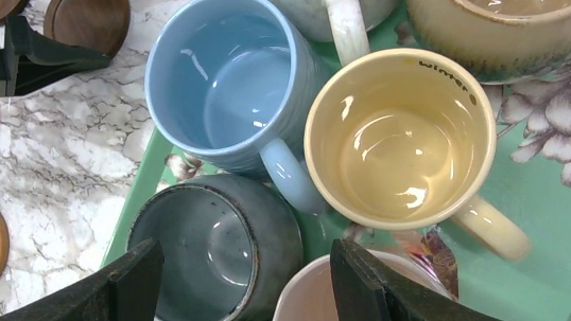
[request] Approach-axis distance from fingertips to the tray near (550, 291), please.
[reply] about 2.8 cm
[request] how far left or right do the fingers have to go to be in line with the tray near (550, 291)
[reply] 17.5 cm right
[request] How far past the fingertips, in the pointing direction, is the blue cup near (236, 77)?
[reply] about 17.7 cm
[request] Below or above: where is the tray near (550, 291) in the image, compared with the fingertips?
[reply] below
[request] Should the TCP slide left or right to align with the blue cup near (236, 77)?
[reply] left
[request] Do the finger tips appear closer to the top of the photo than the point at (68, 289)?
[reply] yes
